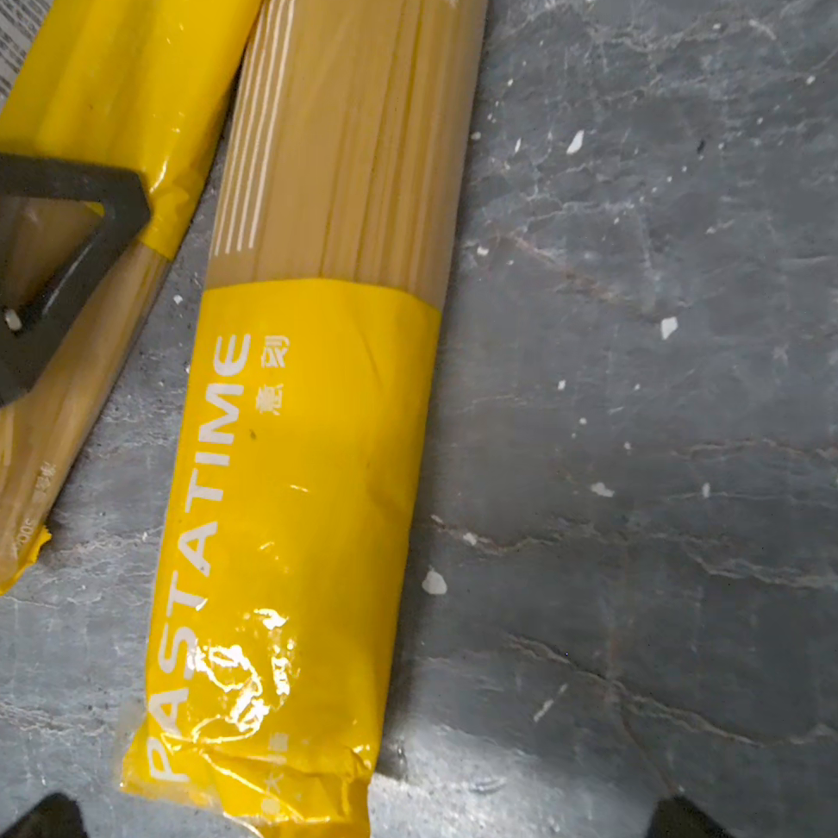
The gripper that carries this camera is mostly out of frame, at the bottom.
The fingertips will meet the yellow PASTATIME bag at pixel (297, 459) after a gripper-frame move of 2cm to the left, 2cm up and 9cm forward.
